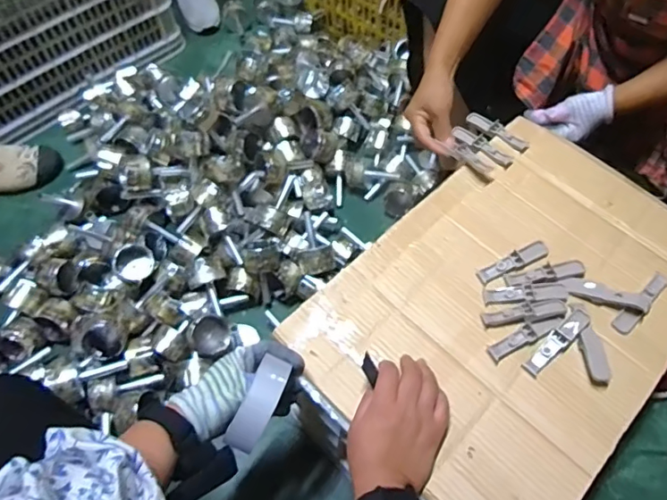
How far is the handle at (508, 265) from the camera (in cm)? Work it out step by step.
Edges: (478, 279), (546, 245)
Real span ≈ 9.3 cm
Apparent span = sqrt((546 - 478)^2 + (279 - 245)^2) = 76 px
Focal length ≈ 500 px
Depth = focal length * real span / apparent span = 500 * 9.3 / 76 = 61.2 cm
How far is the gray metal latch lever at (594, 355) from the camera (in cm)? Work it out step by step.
Edges: (585, 328), (605, 386)
Real span ≈ 6.9 cm
Apparent span = sqrt((605 - 585)^2 + (386 - 328)^2) = 61 px
Depth = focal length * real span / apparent span = 500 * 6.9 / 61 = 56.6 cm
